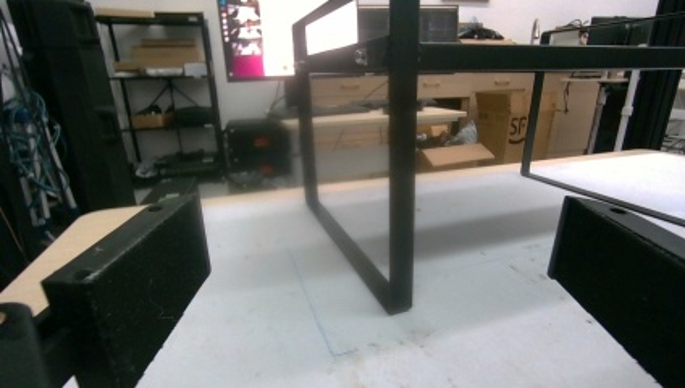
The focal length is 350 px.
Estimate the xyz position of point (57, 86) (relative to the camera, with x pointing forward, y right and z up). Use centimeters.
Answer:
(178.3, -146.4, 55.5)

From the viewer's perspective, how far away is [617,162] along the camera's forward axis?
1.758 feet

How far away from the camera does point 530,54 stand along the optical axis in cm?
18.8

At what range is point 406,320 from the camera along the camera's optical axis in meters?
0.20

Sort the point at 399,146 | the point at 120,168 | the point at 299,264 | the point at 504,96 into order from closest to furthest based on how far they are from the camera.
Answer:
1. the point at 399,146
2. the point at 299,264
3. the point at 120,168
4. the point at 504,96

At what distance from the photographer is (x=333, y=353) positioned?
18.3 centimetres

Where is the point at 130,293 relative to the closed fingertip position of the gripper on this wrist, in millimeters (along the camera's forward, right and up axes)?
(-51, -48, -10)

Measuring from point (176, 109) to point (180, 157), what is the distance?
37.9 cm

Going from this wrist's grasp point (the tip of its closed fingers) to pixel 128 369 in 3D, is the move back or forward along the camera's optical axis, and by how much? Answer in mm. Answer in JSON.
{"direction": "back", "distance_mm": 52}

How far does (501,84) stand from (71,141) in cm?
293.9

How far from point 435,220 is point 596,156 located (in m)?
0.41

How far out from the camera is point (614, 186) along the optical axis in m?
0.43

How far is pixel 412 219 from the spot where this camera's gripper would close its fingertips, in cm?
8.2

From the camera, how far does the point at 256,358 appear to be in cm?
18.1

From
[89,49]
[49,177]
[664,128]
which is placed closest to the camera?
[664,128]

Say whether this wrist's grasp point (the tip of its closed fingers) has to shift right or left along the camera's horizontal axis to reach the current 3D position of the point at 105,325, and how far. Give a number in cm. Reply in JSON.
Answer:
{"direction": "left", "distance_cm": 4.8}

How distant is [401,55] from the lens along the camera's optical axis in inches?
6.34

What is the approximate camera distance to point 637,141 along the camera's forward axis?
1.24 metres

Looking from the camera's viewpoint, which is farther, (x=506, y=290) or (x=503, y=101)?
(x=503, y=101)

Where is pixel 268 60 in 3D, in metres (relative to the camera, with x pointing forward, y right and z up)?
(1.552, -0.329, 0.594)

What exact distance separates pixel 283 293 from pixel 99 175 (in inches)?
85.44

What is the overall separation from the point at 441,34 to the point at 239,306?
5.967ft

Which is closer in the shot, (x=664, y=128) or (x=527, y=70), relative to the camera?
(x=527, y=70)

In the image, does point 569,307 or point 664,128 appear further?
point 664,128

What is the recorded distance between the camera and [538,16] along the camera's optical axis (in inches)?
126.47

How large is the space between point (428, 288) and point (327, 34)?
218 millimetres

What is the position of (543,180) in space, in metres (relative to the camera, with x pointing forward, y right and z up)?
(0.452, 0.259, 0.019)
